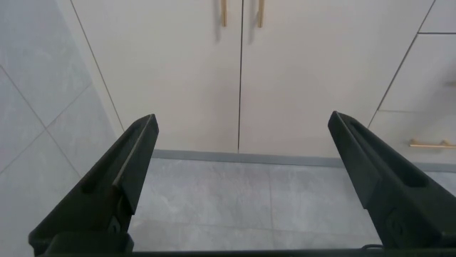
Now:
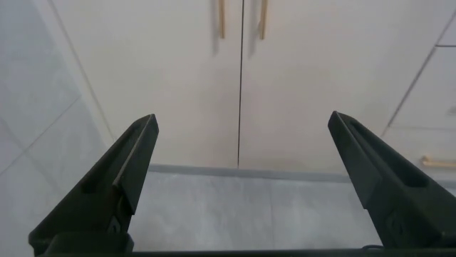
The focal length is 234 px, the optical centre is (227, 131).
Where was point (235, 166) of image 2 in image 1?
[235, 151]
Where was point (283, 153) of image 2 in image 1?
[280, 137]
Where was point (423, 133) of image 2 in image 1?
[410, 116]
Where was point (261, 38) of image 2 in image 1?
[259, 26]
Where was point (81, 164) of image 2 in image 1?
[92, 147]
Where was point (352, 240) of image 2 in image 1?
[345, 219]
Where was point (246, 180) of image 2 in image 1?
[246, 166]
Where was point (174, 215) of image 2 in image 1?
[178, 197]
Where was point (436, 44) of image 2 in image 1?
[418, 32]
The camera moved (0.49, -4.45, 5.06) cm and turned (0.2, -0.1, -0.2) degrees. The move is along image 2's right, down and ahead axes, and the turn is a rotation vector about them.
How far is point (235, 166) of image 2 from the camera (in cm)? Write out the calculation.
Match in image 1: (235, 151)
Lens distortion: small
With the camera's turn undone = (235, 151) rotated by (-0.2, 0.1, 0.2) degrees = (235, 152)
Parallax in y = 152 - 166 = -14 px
Pixels from centre = 152 - 131 = 21 px
Depth = (focal length * move down - pixels from centre * move ahead) / parallax = (234 * (-4.45) - 21 * 5.06) / (-14) = (-1041.3 - 106.26) / (-14) = -1147.56 / (-14) = 82.0 cm
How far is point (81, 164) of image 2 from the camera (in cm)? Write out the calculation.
Match in image 1: (92, 147)
Lens distortion: small
With the camera's turn undone = (92, 147) rotated by (-0.2, 0.1, 0.2) degrees = (92, 147)
Parallax in y = 147 - 164 = -17 px
Pixels from centre = 147 - 131 = 16 px
Depth = (focal length * move down - pixels from centre * move ahead) / parallax = (234 * (-4.45) - 16 * 5.06) / (-17) = (-1041.3 - 80.96) / (-17) = -1122.26 / (-17) = 66.0 cm
